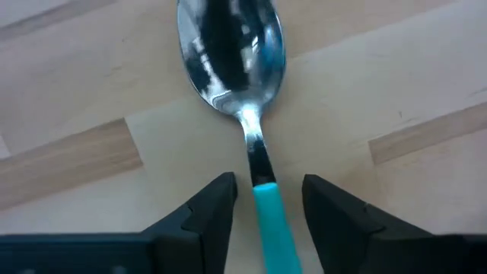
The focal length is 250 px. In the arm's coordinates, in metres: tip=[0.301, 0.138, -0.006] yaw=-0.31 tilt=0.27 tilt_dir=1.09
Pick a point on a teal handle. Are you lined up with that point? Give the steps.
Teal handle: at (281, 259)
Going straight down, the gripper lands at: (268, 182)
Offset right in the image ≈ 0.002 m
Offset up in the image ≈ -0.023 m
Image right, in the arm's axes = (cos(yaw), sin(yaw)) = (cos(-0.31), sin(-0.31)) = (0.952, -0.305)
Image up, in the arm's axes = (-sin(yaw), cos(yaw)) = (0.305, 0.952)
Move = offset right * image right + offset up * image up = 0.002 * (0.952, -0.305) + (-0.023) * (0.305, 0.952) = (-0.005, -0.023) m
Target = tip + move = (0.301, 0.138) + (-0.005, -0.023) = (0.296, 0.115) m
Length of the move = sqrt((-0.005)^2 + (-0.023)^2) = 0.024 m
Lined up (within 0.02 m)? 0.024 >= 0.02, so no
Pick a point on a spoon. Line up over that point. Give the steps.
Spoon: at (230, 31)
Going straight down, the gripper lands at: (268, 182)
Offset right in the image ≈ -0.016 m
Offset up in the image ≈ 0.059 m
Image right, in the arm's axes = (cos(yaw), sin(yaw)) = (cos(-0.31), sin(-0.31)) = (0.952, -0.305)
Image up, in the arm's axes = (-sin(yaw), cos(yaw)) = (0.305, 0.952)
Move = offset right * image right + offset up * image up = -0.016 * (0.952, -0.305) + 0.059 * (0.305, 0.952) = (0.003, 0.061) m
Target = tip + move = (0.301, 0.138) + (0.003, 0.061) = (0.304, 0.199) m
Length of the move = sqrt(0.003^2 + 0.061^2) = 0.061 m
Lined up already (within 0.02 m)? 0.061 >= 0.02, so no
